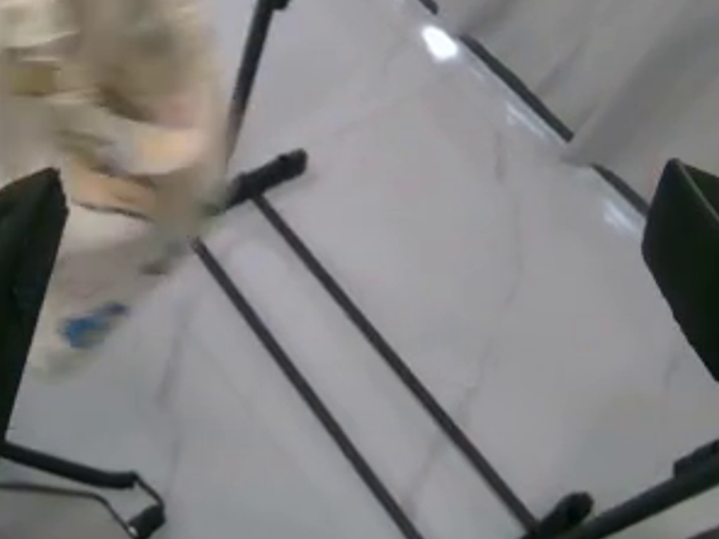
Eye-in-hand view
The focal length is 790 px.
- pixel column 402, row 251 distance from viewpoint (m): 1.39
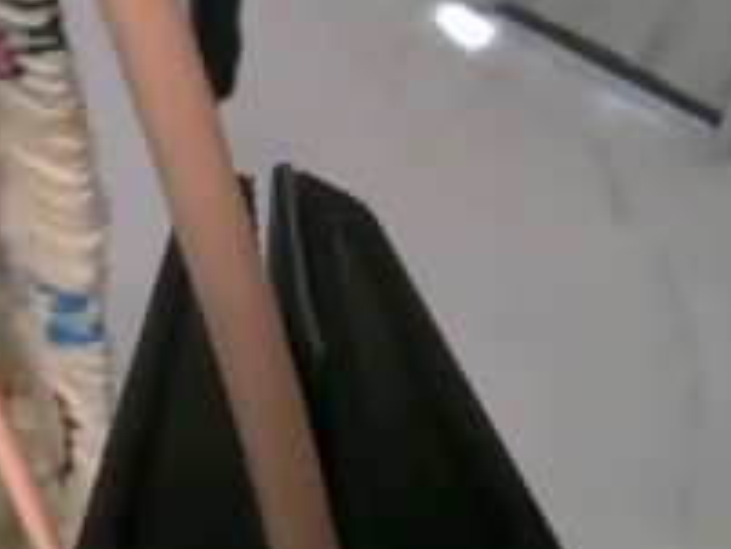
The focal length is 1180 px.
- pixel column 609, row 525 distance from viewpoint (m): 1.26
